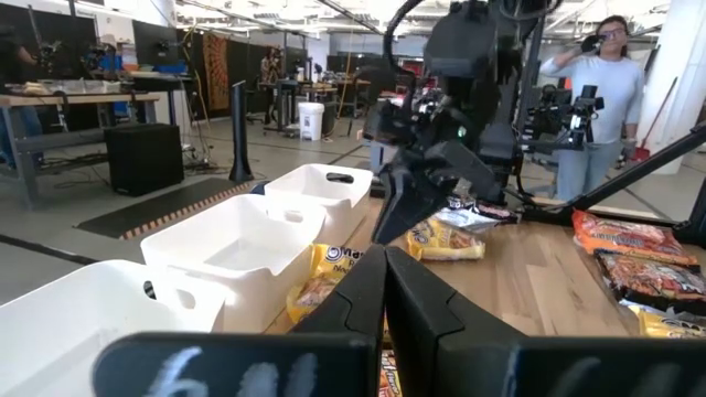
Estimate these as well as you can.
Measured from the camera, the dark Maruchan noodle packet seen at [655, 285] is 43.2 cm away.
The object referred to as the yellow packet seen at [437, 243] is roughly 10.5 cm long.
